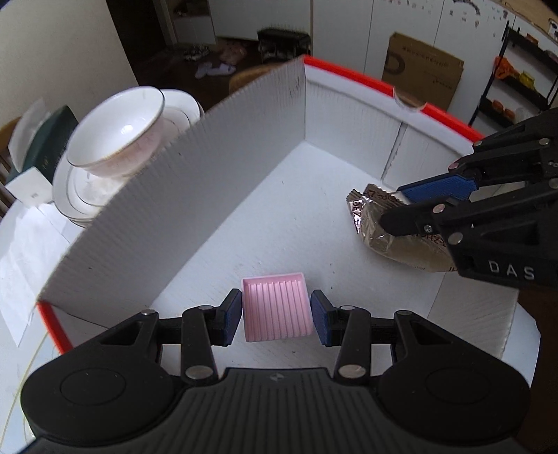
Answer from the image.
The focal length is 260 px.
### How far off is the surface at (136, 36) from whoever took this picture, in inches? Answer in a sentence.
The camera sees the surface at (136, 36) at a depth of 71.6 inches.

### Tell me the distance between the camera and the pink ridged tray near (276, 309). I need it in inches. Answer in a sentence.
The pink ridged tray near (276, 309) is at a depth of 6.1 inches.

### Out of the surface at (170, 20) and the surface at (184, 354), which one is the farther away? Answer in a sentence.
Comparing the surface at (170, 20) with the surface at (184, 354), the object at greater depth is the surface at (170, 20).

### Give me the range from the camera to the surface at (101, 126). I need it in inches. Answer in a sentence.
From the viewpoint of this photo, the surface at (101, 126) is 8.8 inches away.

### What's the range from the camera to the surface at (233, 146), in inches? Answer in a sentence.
The surface at (233, 146) lies at roughly 7.7 inches from the camera.

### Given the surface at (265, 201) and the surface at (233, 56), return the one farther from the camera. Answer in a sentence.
Of the surface at (265, 201) and the surface at (233, 56), the more distant from the viewpoint is the surface at (233, 56).

